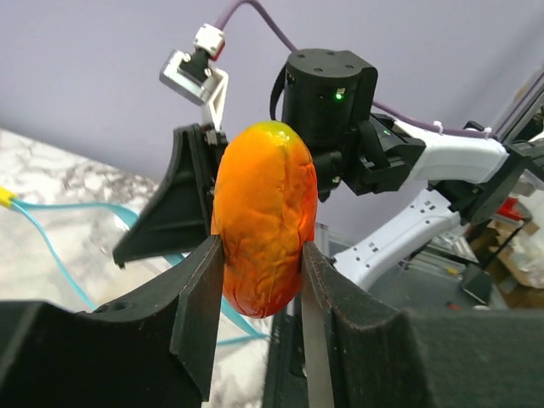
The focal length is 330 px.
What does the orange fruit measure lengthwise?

approximately 8.4cm

